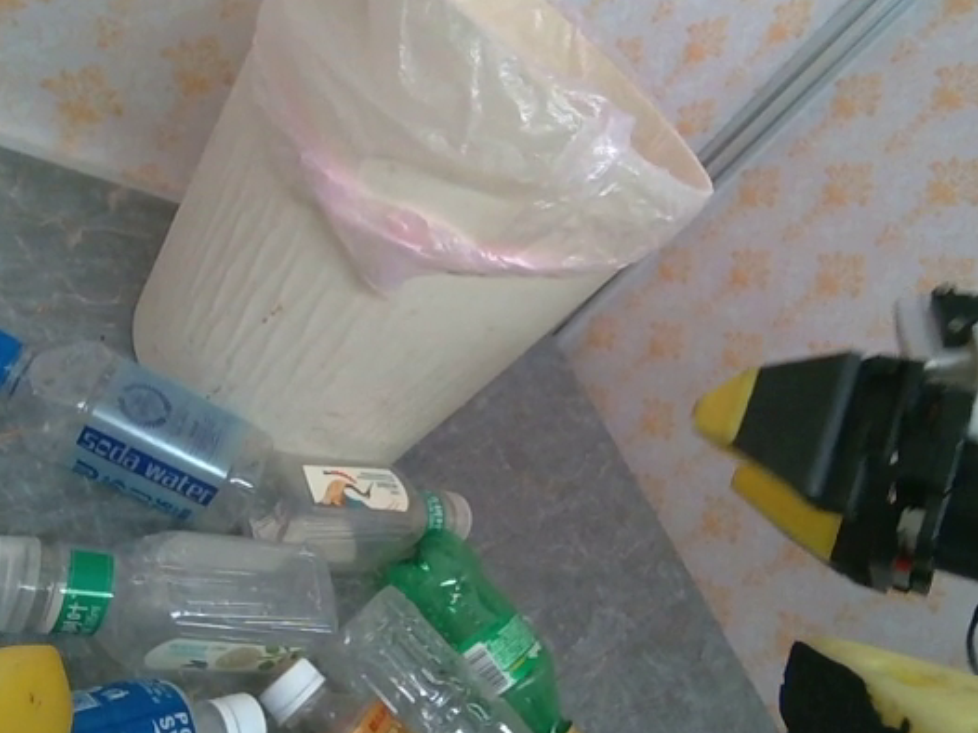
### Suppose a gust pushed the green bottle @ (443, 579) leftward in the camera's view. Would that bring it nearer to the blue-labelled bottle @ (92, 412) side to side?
yes

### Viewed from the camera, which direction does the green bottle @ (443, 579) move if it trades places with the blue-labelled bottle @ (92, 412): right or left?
left

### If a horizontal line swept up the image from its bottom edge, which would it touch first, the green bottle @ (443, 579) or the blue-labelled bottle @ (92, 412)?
the green bottle

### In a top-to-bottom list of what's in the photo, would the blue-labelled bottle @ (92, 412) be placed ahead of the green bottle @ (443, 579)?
yes

